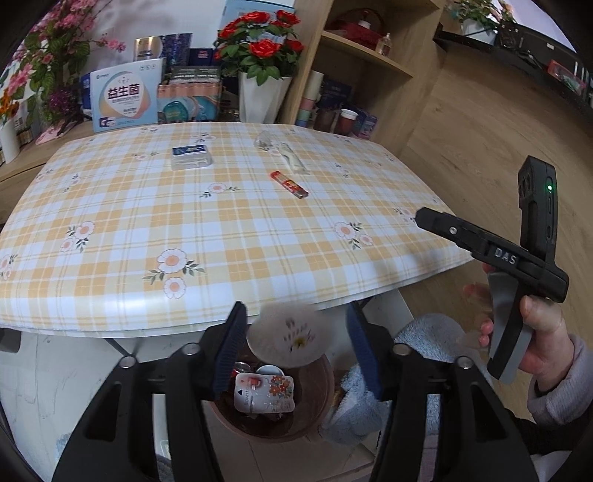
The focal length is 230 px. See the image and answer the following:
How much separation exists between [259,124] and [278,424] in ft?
2.804

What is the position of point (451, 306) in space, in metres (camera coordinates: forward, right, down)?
(0.717, 0.611, 0.233)

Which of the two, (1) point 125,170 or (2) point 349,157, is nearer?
(1) point 125,170

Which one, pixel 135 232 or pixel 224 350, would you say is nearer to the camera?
pixel 224 350

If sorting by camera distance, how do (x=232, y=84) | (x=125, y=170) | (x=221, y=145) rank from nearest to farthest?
(x=125, y=170), (x=221, y=145), (x=232, y=84)

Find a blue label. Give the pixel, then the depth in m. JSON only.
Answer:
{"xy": [188, 150], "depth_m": 0.385}

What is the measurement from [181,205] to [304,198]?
0.700ft

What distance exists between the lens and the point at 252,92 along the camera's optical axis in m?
0.579

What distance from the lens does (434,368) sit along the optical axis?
0.064 m

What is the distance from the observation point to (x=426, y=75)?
0.596 metres

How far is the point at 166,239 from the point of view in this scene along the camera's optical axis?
269 millimetres

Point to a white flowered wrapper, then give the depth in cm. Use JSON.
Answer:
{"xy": [265, 396], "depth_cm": 48.7}

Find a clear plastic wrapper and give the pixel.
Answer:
(285,152)

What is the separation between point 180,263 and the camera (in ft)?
0.828

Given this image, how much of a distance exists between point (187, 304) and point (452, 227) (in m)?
0.268

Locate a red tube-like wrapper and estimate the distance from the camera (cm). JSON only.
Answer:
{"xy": [289, 184], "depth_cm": 41.1}

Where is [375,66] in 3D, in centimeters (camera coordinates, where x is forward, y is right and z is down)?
(75.1, 37.0, -82.3)

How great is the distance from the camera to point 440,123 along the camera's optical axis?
0.668m

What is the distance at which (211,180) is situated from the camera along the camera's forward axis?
1.239 feet

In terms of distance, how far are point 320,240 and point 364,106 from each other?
90.0cm

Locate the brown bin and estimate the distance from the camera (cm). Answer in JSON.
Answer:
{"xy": [326, 404], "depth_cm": 37.3}

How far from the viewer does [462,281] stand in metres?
0.674
